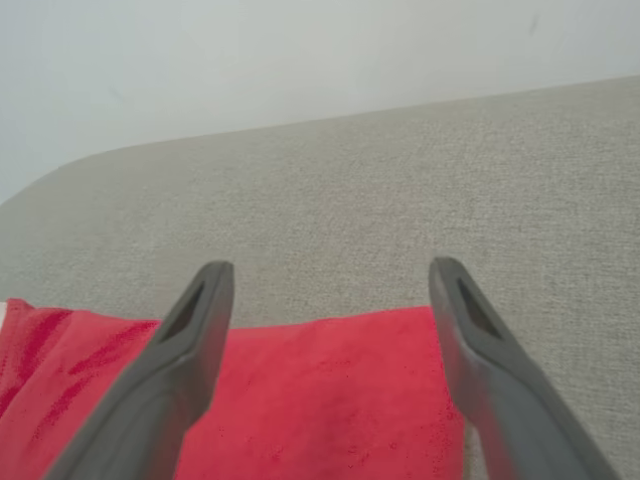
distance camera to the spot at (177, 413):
8.0 centimetres
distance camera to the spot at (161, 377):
8.0 centimetres
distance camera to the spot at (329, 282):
24.3 centimetres
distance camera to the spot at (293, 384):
16.7 centimetres
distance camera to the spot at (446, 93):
56.2 centimetres
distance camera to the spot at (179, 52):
68.0 centimetres
